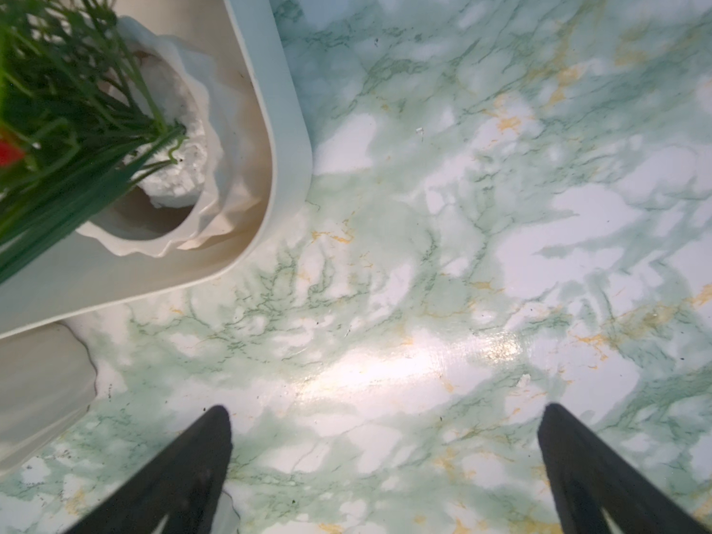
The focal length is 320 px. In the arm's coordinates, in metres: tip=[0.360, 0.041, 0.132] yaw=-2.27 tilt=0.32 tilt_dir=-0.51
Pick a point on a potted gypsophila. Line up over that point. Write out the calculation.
Potted gypsophila: pixel (35, 128)
Where the gripper would land: (389, 293)
Gap right in the picture ≈ -0.090 m
Gap up in the picture ≈ 0.077 m
Picture right, in the arm's axes = (cos(yaw), sin(yaw)) = (cos(-2.27), sin(-2.27)) = (-0.644, -0.765)
Picture up, in the arm's axes = (-sin(yaw), cos(yaw)) = (0.765, -0.644)
Move = gap right · picture right + gap up · picture up = -0.090 · (-0.644, -0.765) + 0.077 · (0.765, -0.644) = (0.117, 0.019) m
Goal = tip + move = (0.360, 0.041) + (0.117, 0.019) = (0.477, 0.060) m
Distance to move = √(0.117² + 0.019²) = 0.119 m
Already lined up (within 0.02 m)? 0.119 ≥ 0.02, so no
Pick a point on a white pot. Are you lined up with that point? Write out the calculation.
White pot: pixel (3, 395)
Where the gripper would land: (389, 293)
Gap right in the picture ≈ -0.232 m
Gap up in the picture ≈ -0.052 m
Picture right, in the arm's axes = (cos(yaw), sin(yaw)) = (cos(-2.27), sin(-2.27)) = (-0.644, -0.765)
Picture up, in the arm's axes = (-sin(yaw), cos(yaw)) = (0.765, -0.644)
Move = gap right · picture right + gap up · picture up = -0.232 · (-0.644, -0.765) + (-0.052) · (0.765, -0.644) = (0.110, 0.211) m
Goal = tip + move = (0.360, 0.041) + (0.110, 0.211) = (0.470, 0.252) m
Distance to move = √(0.110² + 0.211²) = 0.238 m
Lined up (within 0.02 m)? 0.238 ≥ 0.02, so no
